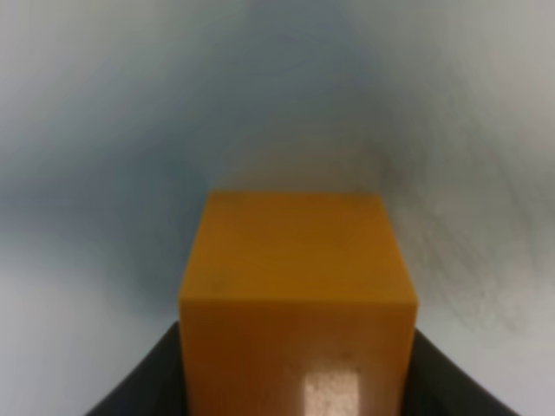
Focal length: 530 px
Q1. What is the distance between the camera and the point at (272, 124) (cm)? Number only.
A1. 12.6

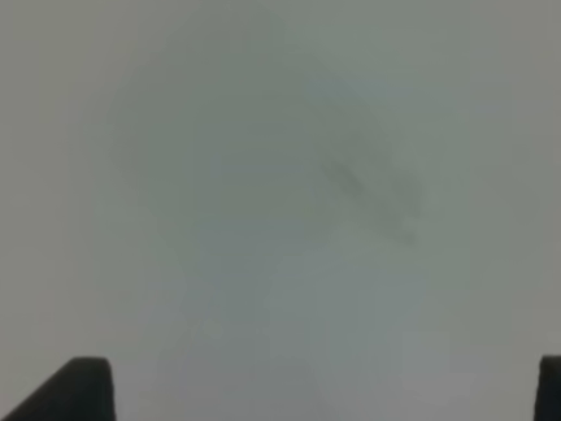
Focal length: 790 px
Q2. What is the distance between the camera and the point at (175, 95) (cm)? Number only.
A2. 46.0

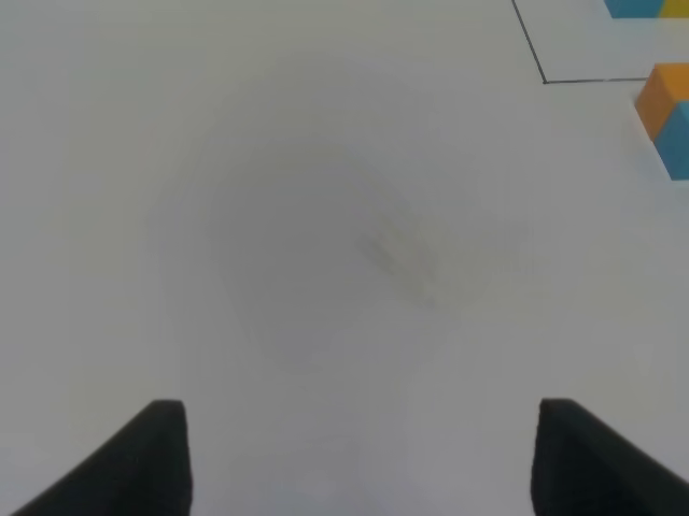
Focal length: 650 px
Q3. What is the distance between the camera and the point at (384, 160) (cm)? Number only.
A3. 47.5

